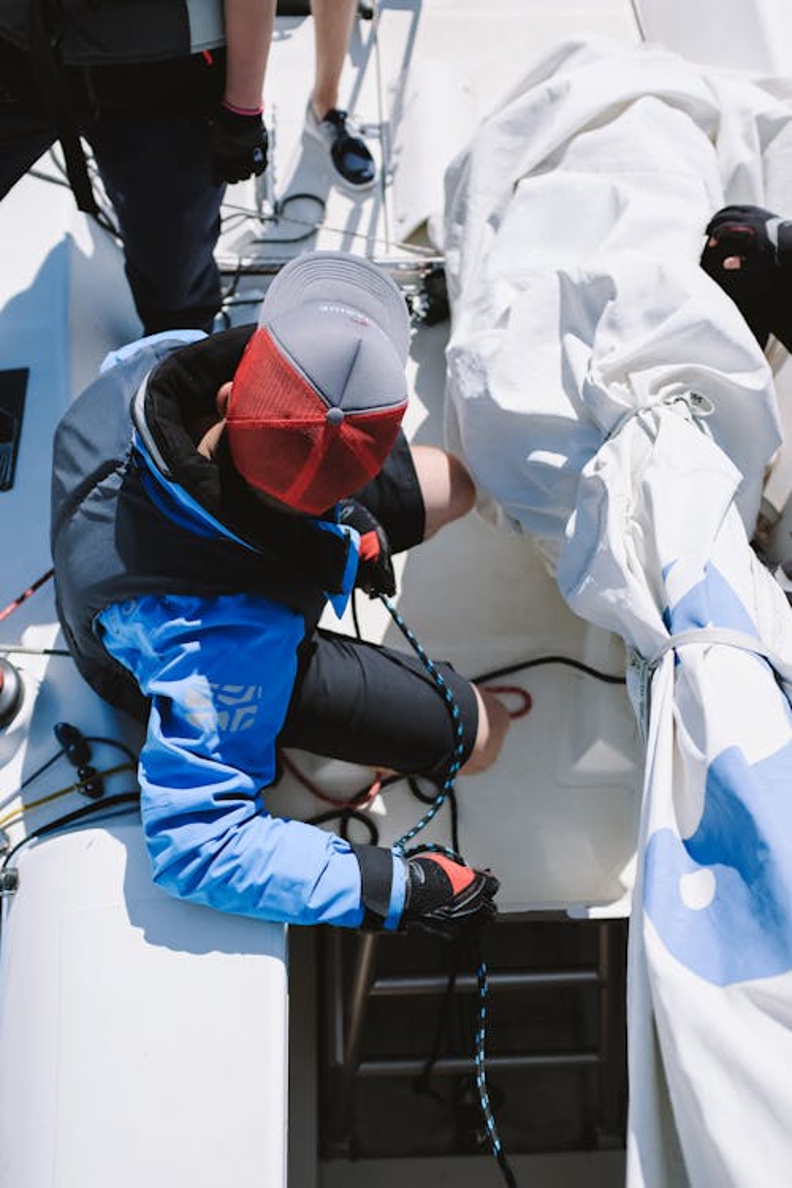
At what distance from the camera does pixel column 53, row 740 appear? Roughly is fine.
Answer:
around 2.0 meters
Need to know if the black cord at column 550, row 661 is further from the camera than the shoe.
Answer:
nope
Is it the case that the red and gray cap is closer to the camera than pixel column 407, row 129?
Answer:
yep
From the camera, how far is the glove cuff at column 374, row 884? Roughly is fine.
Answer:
around 1.8 meters
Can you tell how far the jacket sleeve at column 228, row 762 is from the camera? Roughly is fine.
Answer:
around 1.8 meters
